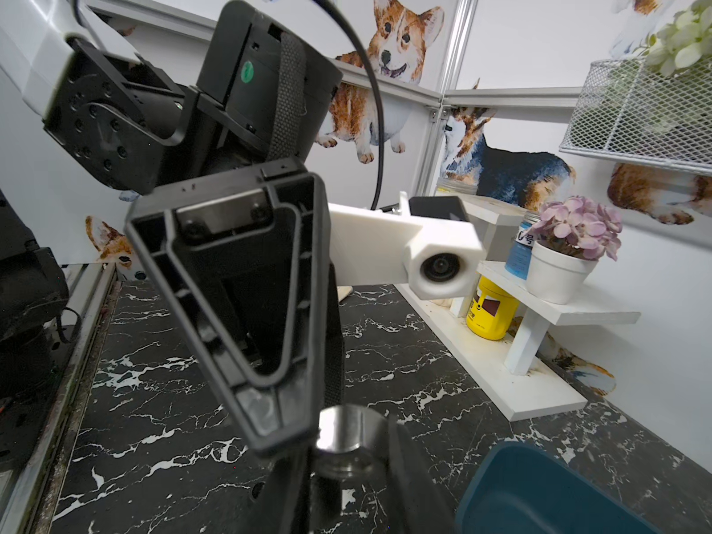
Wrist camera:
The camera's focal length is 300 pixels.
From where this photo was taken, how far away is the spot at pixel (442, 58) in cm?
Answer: 75.7
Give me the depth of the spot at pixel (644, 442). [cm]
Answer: 43.0
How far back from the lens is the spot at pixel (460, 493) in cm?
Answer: 31.3
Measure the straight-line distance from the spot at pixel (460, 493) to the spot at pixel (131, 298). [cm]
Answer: 55.1
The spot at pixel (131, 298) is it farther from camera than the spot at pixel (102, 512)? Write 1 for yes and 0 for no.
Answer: 1
